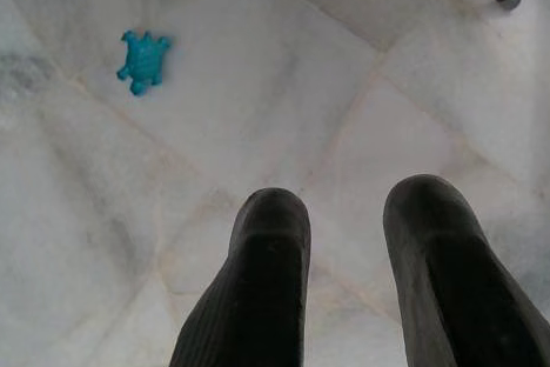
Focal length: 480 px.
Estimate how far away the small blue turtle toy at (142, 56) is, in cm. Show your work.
Real size ≈ 9.3 cm
Endpoints: (133, 94), (148, 32)
Apparent size = √((148 − 133)² + (94 − 32)²) = 64 px
Depth = focal length × real size ÷ apparent size = 480 × 9.3 ÷ 64 = 69.8 cm
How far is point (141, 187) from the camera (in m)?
0.693
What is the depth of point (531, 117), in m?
0.645
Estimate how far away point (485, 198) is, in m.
0.643
